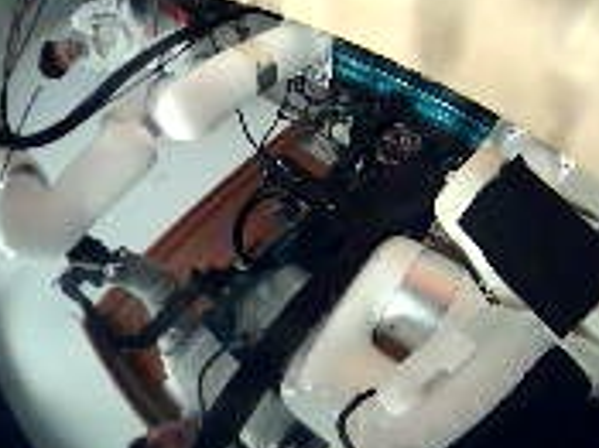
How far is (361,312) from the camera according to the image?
223 mm

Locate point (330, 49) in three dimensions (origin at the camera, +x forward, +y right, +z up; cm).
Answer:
(40.5, 4.6, 32.2)

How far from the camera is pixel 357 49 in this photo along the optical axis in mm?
373

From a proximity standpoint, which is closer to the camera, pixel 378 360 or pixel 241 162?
pixel 378 360

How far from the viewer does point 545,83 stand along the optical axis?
0.163m

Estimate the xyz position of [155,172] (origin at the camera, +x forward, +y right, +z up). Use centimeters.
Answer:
(171.2, -101.6, 30.6)

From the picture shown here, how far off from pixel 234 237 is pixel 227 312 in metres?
0.212

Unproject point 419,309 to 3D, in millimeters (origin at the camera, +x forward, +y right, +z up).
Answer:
(201, 95, -76)

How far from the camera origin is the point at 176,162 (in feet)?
5.724

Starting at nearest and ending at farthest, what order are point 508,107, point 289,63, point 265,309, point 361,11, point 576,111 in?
point 576,111
point 508,107
point 361,11
point 289,63
point 265,309

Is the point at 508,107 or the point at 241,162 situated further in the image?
the point at 241,162

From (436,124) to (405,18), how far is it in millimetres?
206

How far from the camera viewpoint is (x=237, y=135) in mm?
1824

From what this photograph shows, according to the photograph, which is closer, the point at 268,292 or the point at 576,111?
the point at 576,111

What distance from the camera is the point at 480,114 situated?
0.983 ft

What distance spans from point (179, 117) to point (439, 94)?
0.395 meters

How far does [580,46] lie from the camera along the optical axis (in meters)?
0.106

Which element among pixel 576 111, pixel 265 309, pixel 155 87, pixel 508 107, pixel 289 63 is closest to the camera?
pixel 576 111

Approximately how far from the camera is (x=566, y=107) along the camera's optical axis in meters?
0.162

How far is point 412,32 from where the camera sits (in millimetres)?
237

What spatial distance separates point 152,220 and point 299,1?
5.398 ft

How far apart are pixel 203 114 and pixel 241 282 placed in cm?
51.5

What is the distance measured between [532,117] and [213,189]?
170.5 cm
